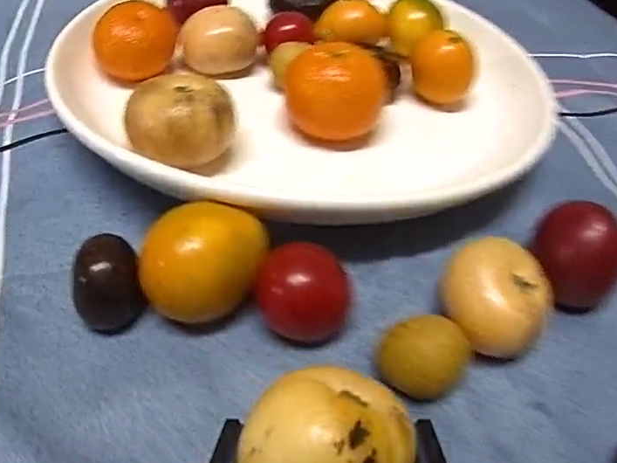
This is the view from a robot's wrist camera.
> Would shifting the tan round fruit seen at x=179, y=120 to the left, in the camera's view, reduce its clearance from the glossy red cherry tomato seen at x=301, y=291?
No.
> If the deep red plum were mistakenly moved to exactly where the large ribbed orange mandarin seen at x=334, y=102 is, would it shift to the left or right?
Left.
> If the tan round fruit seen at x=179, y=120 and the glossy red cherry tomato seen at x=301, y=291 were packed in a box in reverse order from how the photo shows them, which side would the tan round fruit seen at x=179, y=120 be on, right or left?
Right.
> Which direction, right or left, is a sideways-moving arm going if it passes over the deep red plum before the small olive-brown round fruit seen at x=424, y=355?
Left.
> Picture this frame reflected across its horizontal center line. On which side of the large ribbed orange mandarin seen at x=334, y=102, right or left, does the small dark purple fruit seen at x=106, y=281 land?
Left.
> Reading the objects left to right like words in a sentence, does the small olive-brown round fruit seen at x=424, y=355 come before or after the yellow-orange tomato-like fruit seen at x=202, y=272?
After.
